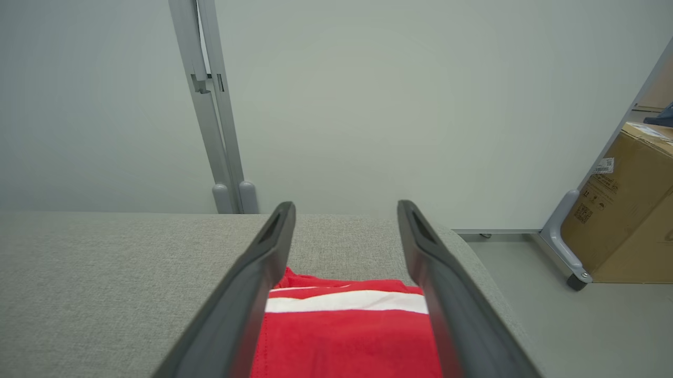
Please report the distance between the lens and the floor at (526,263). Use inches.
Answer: 31
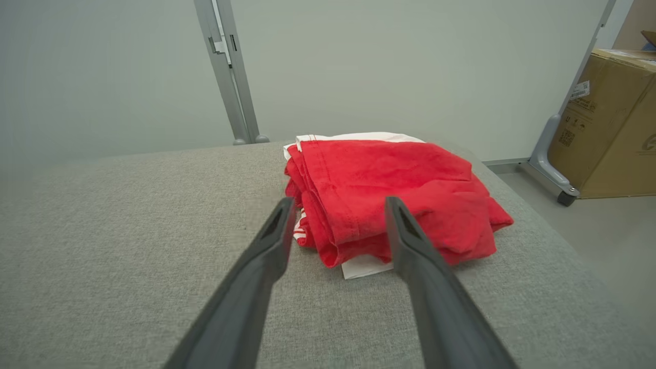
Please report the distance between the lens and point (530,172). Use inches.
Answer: 35
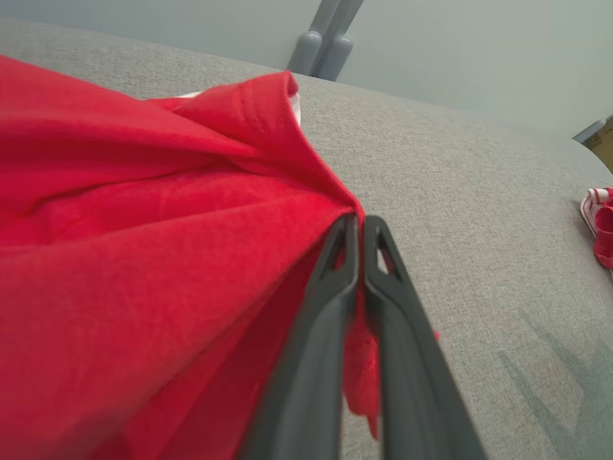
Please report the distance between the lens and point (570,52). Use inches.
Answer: 25
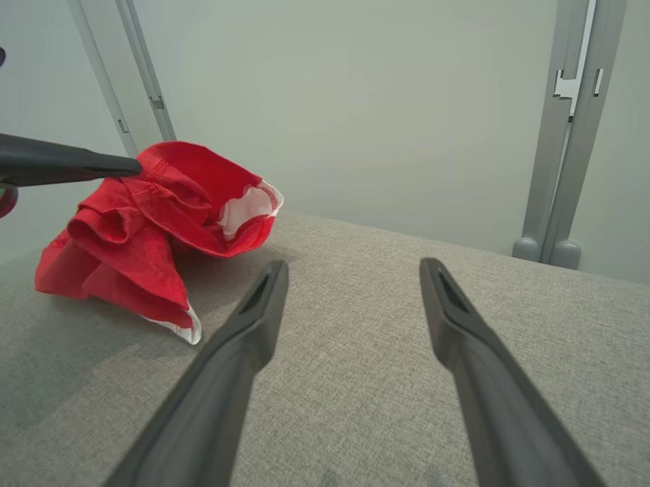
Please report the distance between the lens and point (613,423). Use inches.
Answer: 6
